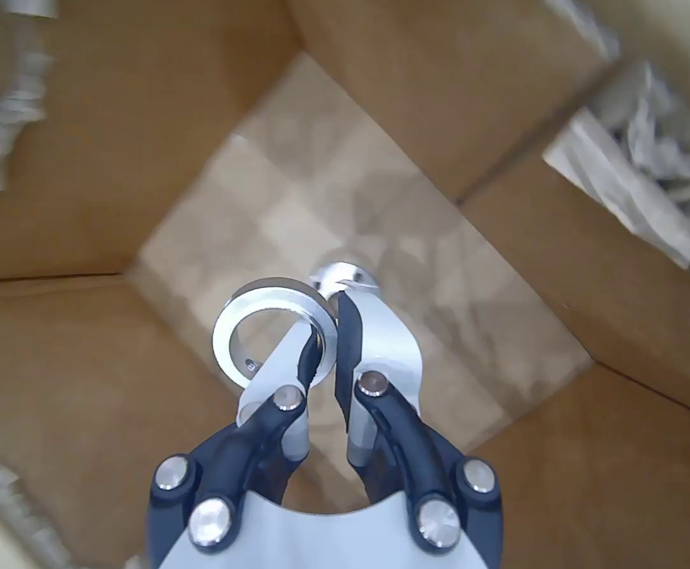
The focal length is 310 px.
[request] For this image, is the camera closer to the surface at 77,57 or not, when compared with the surface at 146,171?
(1) Yes
(2) No
[reply] (1)
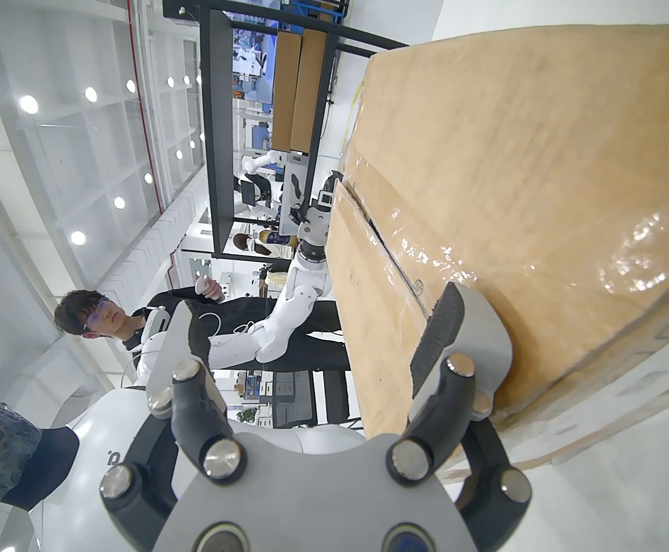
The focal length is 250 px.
[request] For this image, is the camera closer to the surface at 95,50 or not, when compared with the surface at 525,146?
(1) Yes
(2) No
[reply] (2)
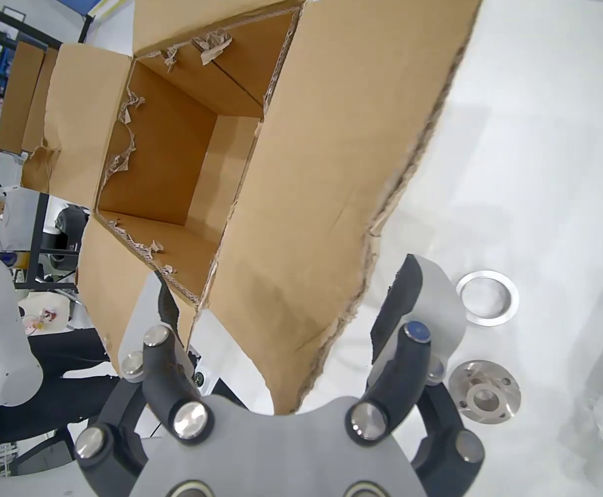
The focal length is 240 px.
[request] For this image, is the camera closer to the surface at 47,123 or not, when compared with the surface at 432,410?
(1) No
(2) Yes
[reply] (1)
